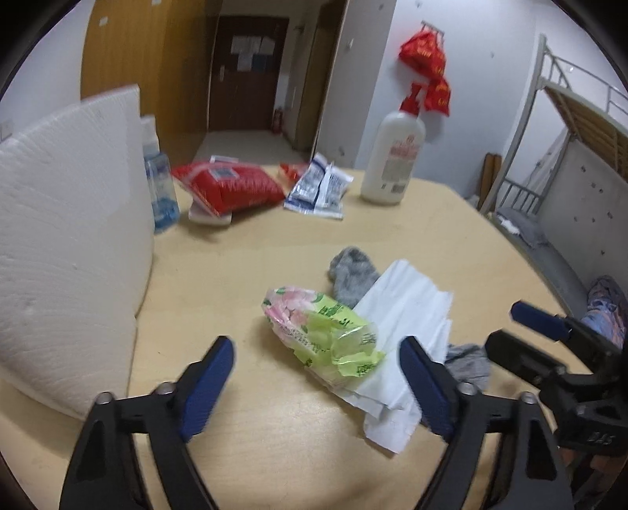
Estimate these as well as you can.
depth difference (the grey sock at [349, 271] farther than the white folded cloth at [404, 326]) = 3.3cm
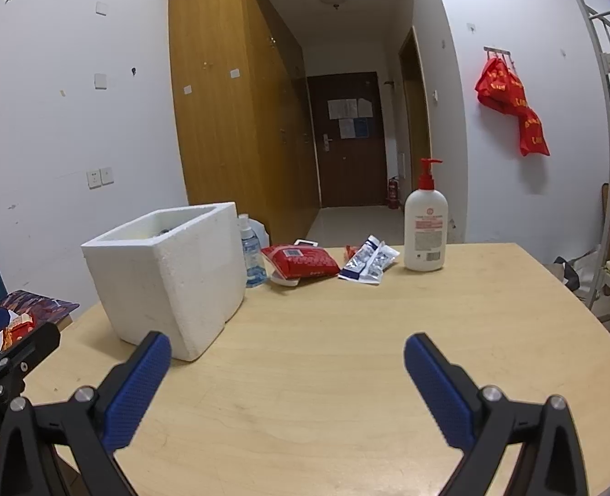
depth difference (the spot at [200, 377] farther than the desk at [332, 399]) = 3.9cm
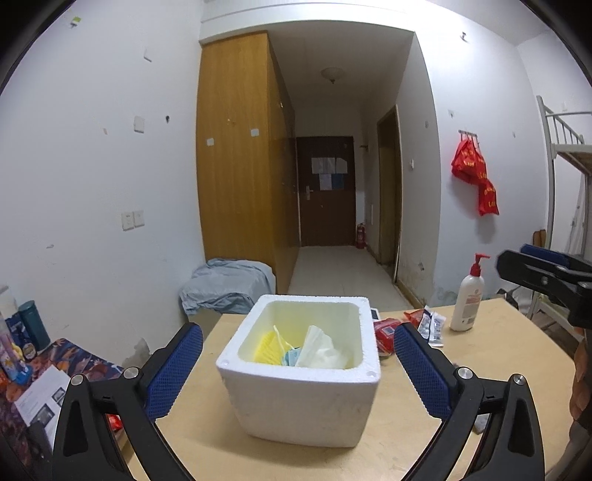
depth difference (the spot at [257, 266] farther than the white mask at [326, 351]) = 131.9cm
